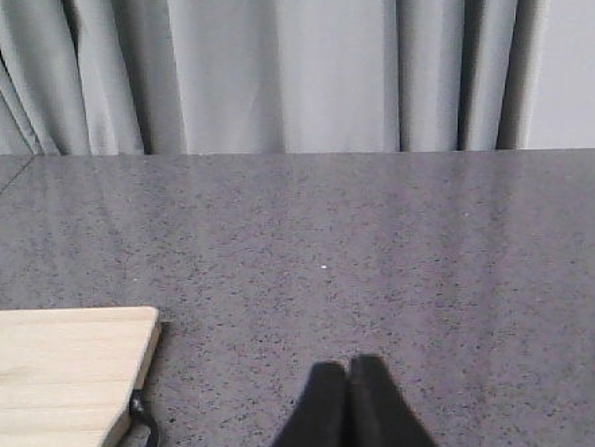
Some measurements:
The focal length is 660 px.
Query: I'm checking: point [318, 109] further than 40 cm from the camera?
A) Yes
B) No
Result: A
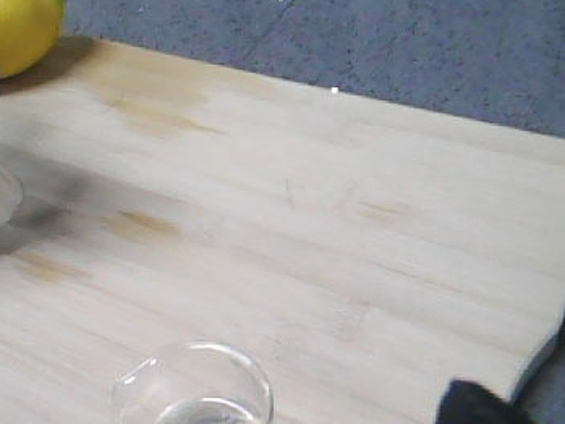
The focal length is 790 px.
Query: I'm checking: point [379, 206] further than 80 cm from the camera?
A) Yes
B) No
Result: B
